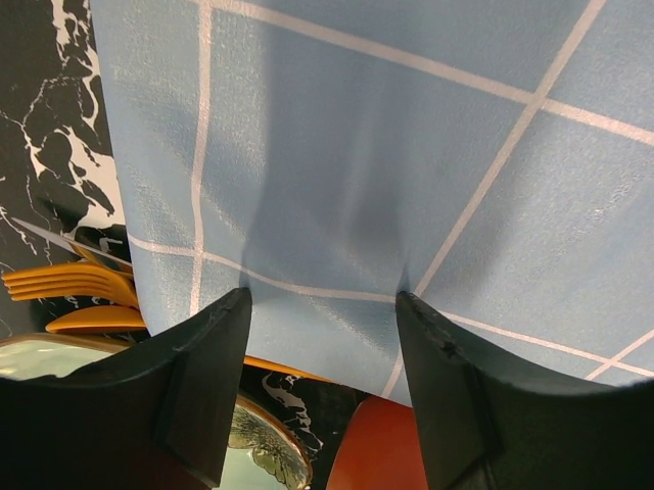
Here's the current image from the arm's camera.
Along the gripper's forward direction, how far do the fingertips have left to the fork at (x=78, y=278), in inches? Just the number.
0.6

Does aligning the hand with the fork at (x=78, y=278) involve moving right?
nope

